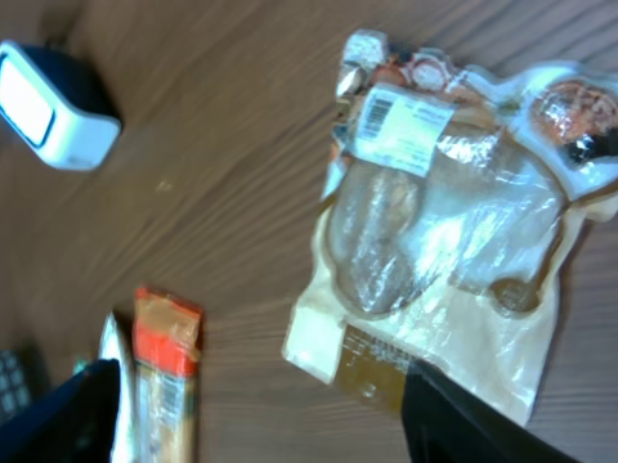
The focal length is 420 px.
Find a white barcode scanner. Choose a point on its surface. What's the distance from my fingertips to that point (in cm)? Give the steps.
Where the fingertips would meet: at (259, 383), depth ≈ 9.5 cm
White barcode scanner: at (48, 95), depth ≈ 42.1 cm
Forward = object depth - fingertip depth = 42.1 - 9.5 = 32.6 cm
Right of the fingertips ≈ -21.5 cm
Down from the fingertips ≈ -17.1 cm
Total distance = √(forward² + right² + down²) = √(32.6² + (-21.5)² + (-17.1)²) = 42.6 cm
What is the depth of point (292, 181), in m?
0.32
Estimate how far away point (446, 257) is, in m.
0.24
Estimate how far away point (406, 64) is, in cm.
23.8
